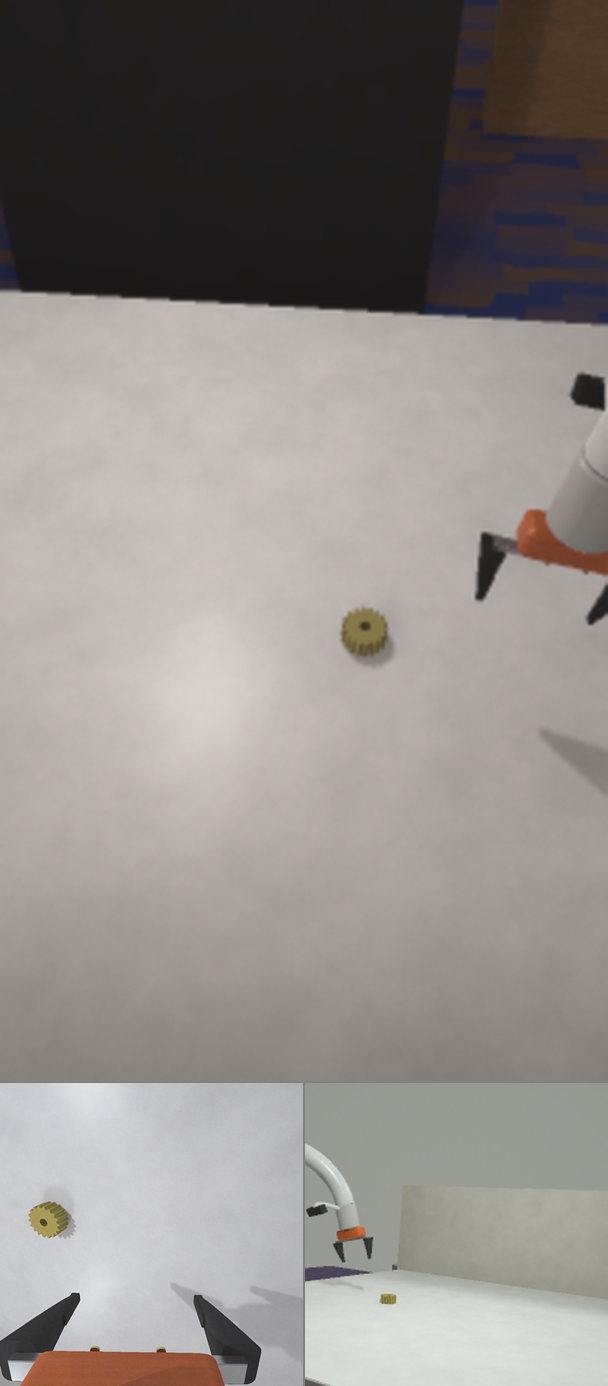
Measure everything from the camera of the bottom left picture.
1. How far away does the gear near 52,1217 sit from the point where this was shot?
Around 0.259 meters
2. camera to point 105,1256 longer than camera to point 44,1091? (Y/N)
Y
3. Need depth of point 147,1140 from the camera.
Around 0.218 meters
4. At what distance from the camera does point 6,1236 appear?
Around 0.319 meters
